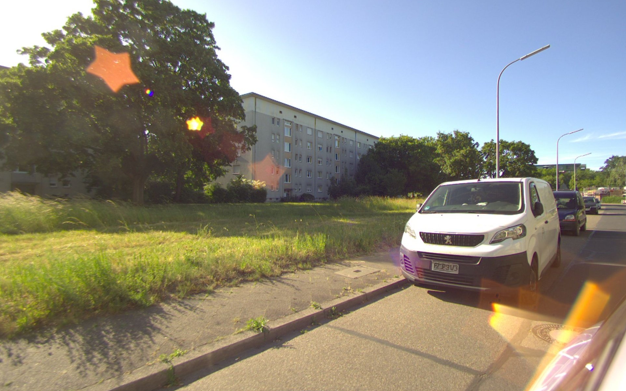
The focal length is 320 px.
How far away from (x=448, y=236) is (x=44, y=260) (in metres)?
6.87

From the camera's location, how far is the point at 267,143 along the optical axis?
172 ft

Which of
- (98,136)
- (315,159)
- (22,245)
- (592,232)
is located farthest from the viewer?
(315,159)

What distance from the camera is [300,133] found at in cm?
5952

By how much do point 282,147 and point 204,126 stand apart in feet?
111

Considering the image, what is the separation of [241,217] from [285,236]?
22.1 ft

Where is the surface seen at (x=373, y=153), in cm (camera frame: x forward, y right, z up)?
(6534, 1214, 810)

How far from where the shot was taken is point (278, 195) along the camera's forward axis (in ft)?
179

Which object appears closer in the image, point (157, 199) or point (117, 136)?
point (117, 136)

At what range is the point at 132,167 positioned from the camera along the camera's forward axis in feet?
84.3

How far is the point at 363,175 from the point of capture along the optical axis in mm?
55182

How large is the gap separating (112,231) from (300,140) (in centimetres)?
5133

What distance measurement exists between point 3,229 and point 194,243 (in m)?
6.16

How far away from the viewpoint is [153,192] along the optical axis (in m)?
36.7

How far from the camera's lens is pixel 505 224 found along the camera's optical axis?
4.54 meters

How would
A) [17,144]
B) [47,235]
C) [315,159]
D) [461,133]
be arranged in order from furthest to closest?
[315,159] → [461,133] → [17,144] → [47,235]

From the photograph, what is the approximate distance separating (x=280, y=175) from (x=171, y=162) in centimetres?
3517

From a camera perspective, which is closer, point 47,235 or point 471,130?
point 47,235

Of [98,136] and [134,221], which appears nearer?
[134,221]

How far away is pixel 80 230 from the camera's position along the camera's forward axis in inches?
372

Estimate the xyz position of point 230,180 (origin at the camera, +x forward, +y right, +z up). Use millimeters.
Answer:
(44136, -11219, 1925)

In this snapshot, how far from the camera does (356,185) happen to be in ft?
167

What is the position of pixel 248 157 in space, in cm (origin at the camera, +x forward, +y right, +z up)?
(5014, -998, 565)
